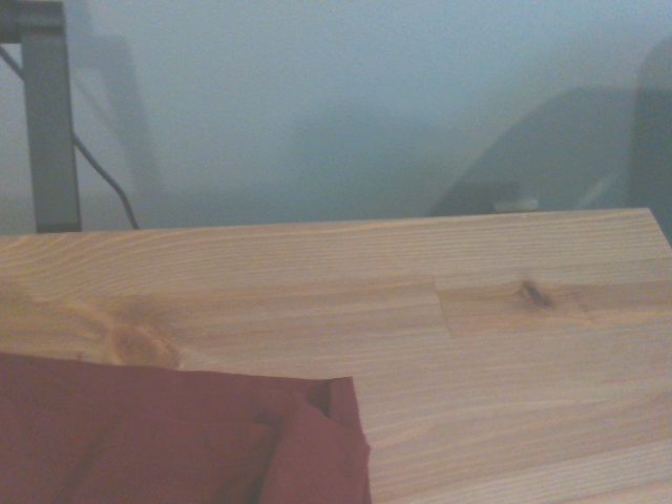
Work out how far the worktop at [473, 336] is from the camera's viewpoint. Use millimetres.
About 370 millimetres from the camera.
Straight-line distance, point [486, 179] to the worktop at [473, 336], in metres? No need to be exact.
approx 0.48 metres
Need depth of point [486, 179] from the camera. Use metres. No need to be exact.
I'd estimate 0.82 metres.
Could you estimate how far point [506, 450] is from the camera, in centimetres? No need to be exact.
Somewhere near 33 centimetres.
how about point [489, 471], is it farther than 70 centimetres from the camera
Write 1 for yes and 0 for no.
0
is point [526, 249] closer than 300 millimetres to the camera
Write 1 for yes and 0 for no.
0
